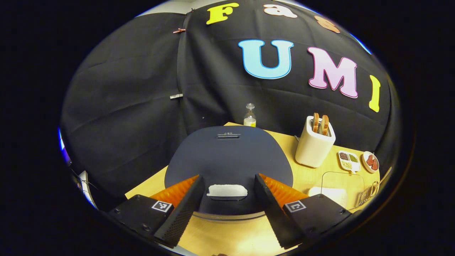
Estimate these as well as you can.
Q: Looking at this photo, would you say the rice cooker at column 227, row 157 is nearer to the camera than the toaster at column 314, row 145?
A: Yep.
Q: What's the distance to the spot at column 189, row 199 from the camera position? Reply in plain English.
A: Somewhere near 8.8 centimeters.
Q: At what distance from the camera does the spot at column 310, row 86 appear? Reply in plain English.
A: Its depth is about 43.2 centimeters.
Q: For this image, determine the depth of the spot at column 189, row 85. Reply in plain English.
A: Looks like 75.0 centimeters.
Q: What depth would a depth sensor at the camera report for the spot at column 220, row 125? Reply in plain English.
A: 83.6 centimeters, roughly.
